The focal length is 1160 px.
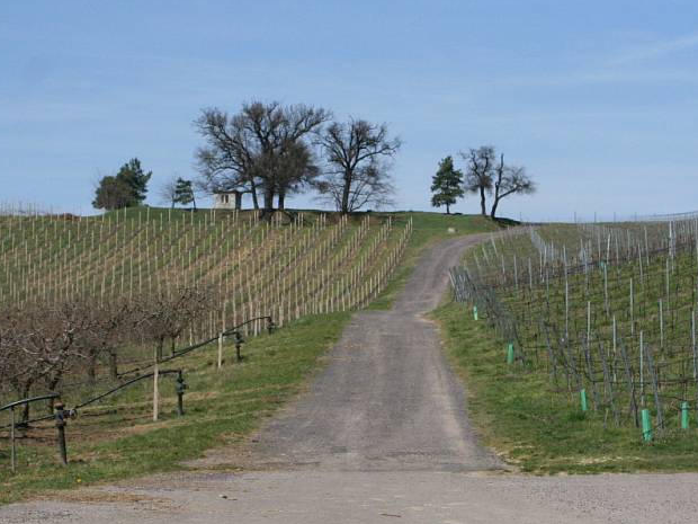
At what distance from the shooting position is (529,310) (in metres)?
48.4

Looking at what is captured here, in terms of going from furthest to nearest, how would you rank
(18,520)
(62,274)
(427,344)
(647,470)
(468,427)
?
(62,274) → (427,344) → (468,427) → (647,470) → (18,520)

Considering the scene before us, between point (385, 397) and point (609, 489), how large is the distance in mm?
13170

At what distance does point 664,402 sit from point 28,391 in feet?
57.3

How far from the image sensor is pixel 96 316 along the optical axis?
42.9 metres

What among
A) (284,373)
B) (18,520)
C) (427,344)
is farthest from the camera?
(427,344)

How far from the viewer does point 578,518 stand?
608 inches

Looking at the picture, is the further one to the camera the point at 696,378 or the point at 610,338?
the point at 610,338

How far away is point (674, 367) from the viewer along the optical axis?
34733 millimetres

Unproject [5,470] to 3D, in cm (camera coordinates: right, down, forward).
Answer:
(-667, 404, 2258)

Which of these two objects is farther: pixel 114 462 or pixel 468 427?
pixel 468 427

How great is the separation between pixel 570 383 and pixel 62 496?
18046 millimetres

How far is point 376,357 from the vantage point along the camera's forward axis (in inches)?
1528

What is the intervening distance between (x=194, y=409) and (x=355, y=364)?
7922 mm

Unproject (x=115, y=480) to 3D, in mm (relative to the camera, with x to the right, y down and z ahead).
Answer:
(-3955, 3698, 19713)

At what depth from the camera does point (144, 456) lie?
22822mm

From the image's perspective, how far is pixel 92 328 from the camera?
3924 centimetres

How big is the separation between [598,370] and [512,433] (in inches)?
413

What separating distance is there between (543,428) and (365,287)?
43.2 m

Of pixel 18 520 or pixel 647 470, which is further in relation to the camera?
pixel 647 470

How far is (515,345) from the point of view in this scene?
38.0 metres

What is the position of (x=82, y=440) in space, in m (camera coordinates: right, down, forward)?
(-6.31, 4.22, 27.61)

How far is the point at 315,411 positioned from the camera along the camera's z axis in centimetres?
2916
